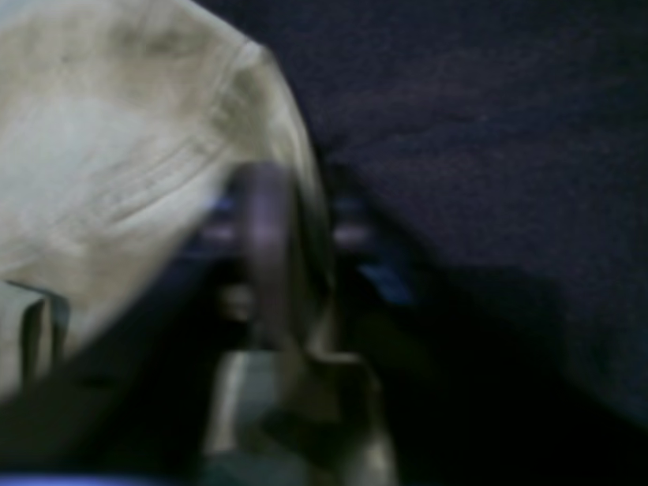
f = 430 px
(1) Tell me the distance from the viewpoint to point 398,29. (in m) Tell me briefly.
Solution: 0.122 meters, roughly.
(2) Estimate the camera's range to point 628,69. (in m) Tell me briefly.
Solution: Close to 0.115 meters.
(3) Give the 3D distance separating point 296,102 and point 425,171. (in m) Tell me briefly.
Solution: Approximately 0.041 meters.
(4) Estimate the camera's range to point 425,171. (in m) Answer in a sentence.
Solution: I'd say 0.121 meters.
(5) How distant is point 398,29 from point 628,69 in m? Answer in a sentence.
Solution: It comes to 0.060 meters.
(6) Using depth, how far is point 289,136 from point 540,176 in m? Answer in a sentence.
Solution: That's roughly 0.068 meters.
